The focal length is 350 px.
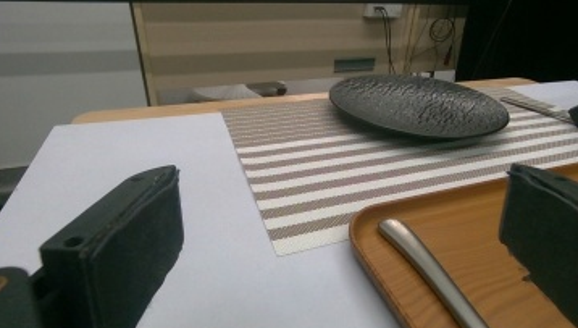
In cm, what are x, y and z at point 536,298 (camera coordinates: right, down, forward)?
(13.7, 7.4, 18.8)

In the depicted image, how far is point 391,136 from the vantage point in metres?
0.375

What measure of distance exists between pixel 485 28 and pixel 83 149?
1.506 meters

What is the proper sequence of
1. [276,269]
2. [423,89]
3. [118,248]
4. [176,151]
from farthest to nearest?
[423,89]
[176,151]
[276,269]
[118,248]

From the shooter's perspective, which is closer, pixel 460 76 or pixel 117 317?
pixel 117 317

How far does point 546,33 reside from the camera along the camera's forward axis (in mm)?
1370

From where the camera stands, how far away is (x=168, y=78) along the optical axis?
4.519 ft

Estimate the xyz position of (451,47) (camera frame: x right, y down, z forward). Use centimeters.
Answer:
(81.7, -58.5, 171.0)

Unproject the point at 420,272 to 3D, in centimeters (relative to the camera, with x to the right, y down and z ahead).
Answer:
(7.7, 6.3, 20.1)

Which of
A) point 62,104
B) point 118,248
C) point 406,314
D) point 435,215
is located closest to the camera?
point 118,248

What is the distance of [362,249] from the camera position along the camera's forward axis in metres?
0.220

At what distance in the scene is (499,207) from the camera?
0.856 ft

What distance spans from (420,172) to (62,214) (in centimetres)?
28.5

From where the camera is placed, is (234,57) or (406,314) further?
(234,57)

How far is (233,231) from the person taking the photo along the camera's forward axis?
0.238 metres

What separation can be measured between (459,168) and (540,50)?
58.77 inches

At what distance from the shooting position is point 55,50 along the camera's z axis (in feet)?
3.863

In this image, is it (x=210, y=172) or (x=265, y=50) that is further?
(x=265, y=50)

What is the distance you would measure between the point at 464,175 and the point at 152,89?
1301 millimetres

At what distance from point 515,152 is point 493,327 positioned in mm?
239

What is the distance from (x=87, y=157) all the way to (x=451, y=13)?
5.771 ft

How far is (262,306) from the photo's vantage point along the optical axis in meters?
0.188

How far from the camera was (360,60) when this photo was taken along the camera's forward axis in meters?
1.600
